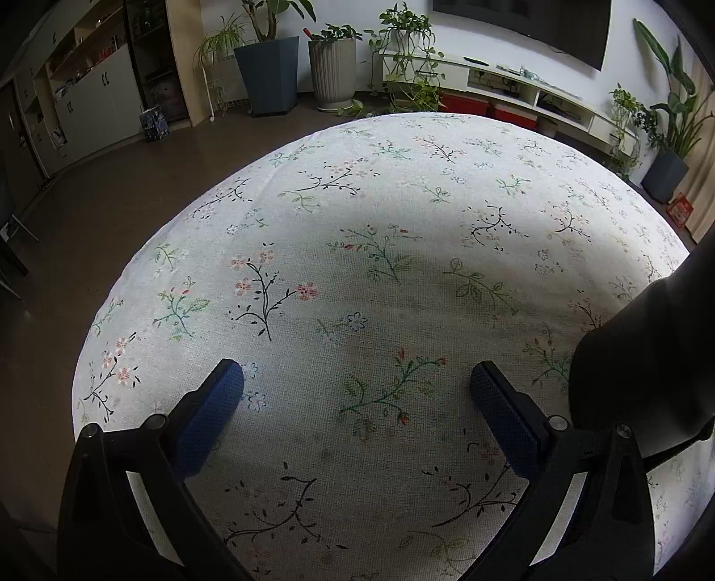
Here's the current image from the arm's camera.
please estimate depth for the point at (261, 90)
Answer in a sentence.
The camera sees the point at (261, 90) at a depth of 1.345 m.
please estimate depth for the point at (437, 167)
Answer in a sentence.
The camera sees the point at (437, 167) at a depth of 0.214 m.
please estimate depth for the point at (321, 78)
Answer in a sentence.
The camera sees the point at (321, 78) at a depth of 1.274 m.
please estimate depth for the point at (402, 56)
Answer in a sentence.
The camera sees the point at (402, 56) at a depth of 1.119 m.
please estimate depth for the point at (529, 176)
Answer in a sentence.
The camera sees the point at (529, 176) at a depth of 0.219 m.
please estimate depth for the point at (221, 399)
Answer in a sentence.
The camera sees the point at (221, 399) at a depth of 0.084 m.
